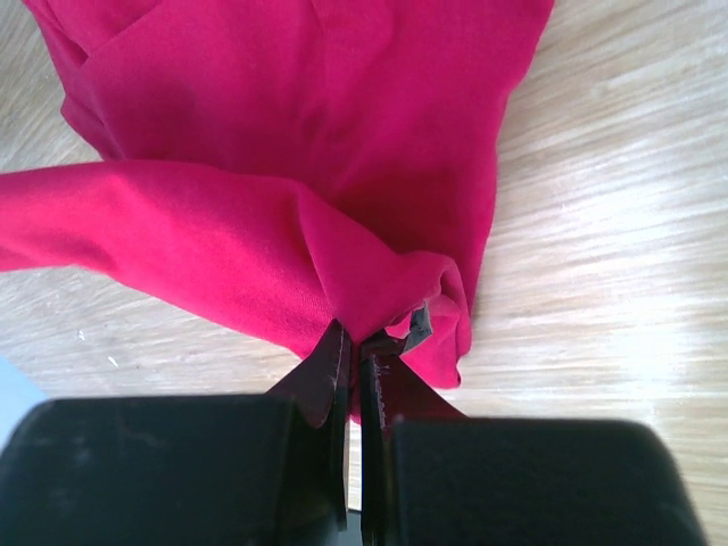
(1) Find out if the surface at <590, 187> is farther than 400 mm from the camera
Options: No | Yes
Solution: No
(2) does the surface at <585, 347> sit closer to the lens than the surface at <279, 36> does
Options: No | Yes
Solution: No
(3) For this image, determine the depth of the surface at <647, 416>.
Options: 211 mm | 373 mm
Solution: 211 mm
